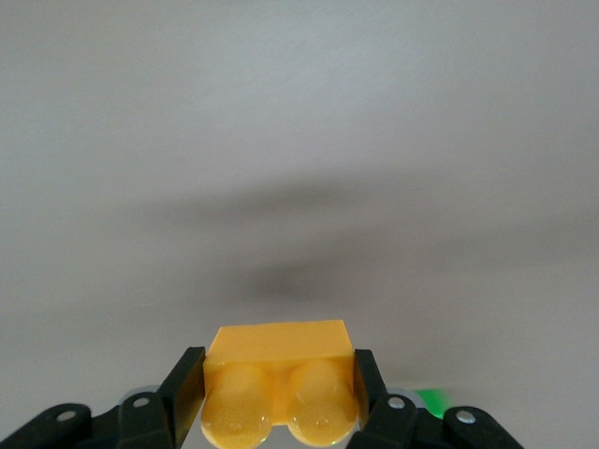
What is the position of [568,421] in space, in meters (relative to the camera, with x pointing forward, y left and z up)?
(0.403, -0.297, -0.216)

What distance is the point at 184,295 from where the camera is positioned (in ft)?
1.135

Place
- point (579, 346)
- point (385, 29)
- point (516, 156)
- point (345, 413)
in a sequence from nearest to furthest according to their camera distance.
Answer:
point (345, 413) < point (385, 29) < point (516, 156) < point (579, 346)

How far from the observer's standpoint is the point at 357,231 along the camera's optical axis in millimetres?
336

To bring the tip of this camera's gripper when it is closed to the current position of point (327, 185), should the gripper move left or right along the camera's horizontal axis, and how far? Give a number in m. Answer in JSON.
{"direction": "right", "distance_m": 0.032}

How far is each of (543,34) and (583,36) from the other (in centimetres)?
3.4

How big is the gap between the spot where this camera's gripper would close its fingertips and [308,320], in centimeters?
19.6

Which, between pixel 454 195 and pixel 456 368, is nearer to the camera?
pixel 454 195

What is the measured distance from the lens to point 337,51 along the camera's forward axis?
0.296 metres

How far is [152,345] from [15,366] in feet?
0.455

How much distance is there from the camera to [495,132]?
0.318 m

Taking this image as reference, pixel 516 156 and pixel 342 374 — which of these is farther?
pixel 516 156

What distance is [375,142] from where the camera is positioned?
0.316m

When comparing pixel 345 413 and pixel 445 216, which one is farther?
pixel 445 216

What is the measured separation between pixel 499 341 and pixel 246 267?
10.66 inches

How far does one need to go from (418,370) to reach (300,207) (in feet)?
0.704

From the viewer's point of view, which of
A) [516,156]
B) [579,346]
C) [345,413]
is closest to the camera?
[345,413]

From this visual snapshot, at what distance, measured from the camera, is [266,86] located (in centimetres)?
30.1

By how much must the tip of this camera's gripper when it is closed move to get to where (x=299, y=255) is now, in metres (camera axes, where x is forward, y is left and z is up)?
(0.176, -0.008, 0.037)

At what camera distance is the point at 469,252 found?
0.346 metres

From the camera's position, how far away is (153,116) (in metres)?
0.304

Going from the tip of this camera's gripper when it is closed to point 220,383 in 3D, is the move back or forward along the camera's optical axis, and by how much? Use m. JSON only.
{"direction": "back", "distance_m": 0.023}

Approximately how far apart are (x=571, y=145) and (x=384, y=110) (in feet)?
0.571

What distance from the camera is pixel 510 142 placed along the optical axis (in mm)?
320

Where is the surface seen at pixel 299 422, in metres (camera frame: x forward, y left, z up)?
(0.132, 0.001, -0.071)

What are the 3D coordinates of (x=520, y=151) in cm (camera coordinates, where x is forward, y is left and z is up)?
(32.3, -19.6, 6.9)

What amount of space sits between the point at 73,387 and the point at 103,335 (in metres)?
0.071
